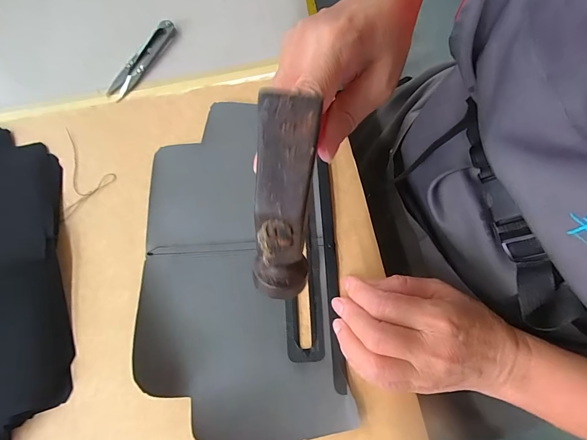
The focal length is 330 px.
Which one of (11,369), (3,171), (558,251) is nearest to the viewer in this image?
(558,251)

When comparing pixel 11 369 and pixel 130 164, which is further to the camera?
pixel 130 164

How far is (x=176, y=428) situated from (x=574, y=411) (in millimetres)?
283

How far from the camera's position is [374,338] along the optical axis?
0.223 meters

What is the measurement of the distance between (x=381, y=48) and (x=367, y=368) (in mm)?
209

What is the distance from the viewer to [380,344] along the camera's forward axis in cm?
22.1

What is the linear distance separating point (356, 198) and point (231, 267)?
12.7 cm

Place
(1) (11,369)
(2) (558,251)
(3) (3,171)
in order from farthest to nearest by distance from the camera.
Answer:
(3) (3,171) → (1) (11,369) → (2) (558,251)

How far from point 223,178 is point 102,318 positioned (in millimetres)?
155

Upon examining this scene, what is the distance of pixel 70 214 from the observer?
0.996ft

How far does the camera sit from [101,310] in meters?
0.279

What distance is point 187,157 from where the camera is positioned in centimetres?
31.8

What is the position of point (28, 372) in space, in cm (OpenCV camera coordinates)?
(-19.9, 11.5, 25.4)

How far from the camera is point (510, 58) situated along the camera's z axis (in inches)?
7.24

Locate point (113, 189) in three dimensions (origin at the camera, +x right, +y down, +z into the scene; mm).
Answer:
(-167, -28, 311)

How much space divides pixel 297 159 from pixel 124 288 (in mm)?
228

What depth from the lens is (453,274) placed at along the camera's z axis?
297 millimetres

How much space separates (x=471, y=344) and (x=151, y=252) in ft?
0.861

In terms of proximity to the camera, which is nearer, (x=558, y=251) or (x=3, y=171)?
(x=558, y=251)

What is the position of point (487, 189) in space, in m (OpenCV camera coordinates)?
(0.153, -0.024, 0.260)

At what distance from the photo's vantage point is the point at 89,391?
0.864ft

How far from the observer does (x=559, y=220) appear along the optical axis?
18.5 centimetres

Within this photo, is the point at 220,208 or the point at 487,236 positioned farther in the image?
the point at 220,208
